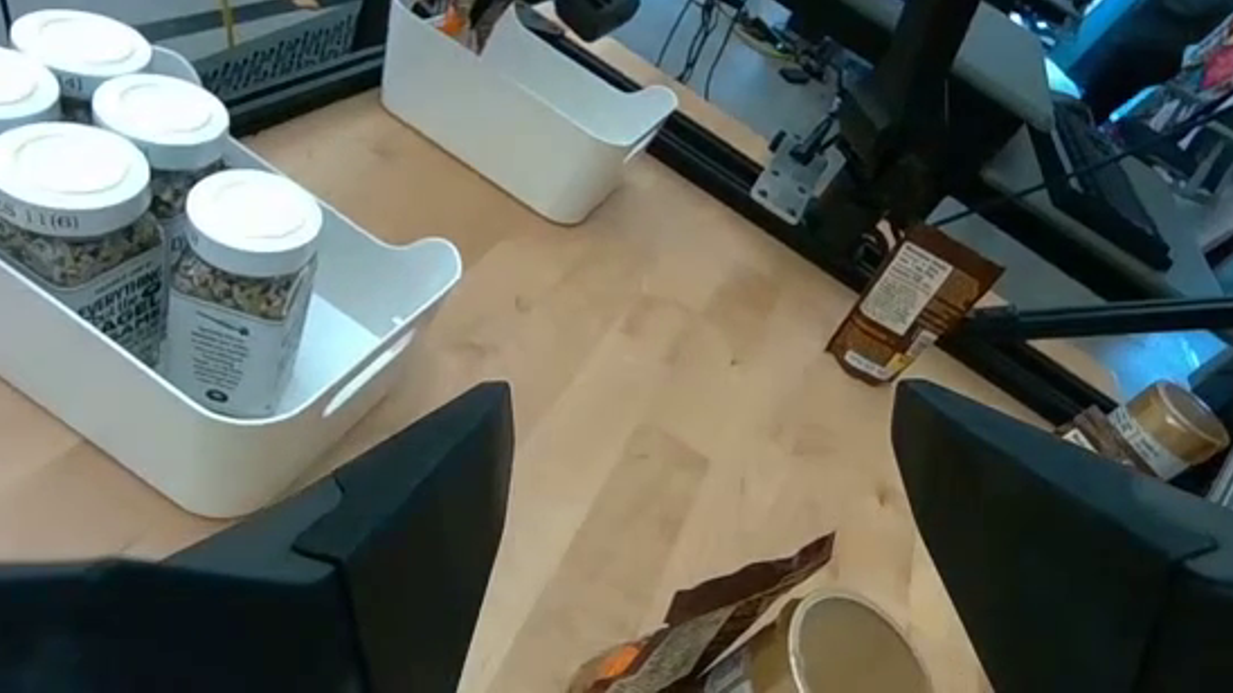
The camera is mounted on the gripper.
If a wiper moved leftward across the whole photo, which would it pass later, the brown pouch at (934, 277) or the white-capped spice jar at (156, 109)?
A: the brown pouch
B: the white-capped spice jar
B
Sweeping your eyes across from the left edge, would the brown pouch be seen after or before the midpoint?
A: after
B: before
A
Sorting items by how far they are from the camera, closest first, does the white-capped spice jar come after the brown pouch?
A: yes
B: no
B
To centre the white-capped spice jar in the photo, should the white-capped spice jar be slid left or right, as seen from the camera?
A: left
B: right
B
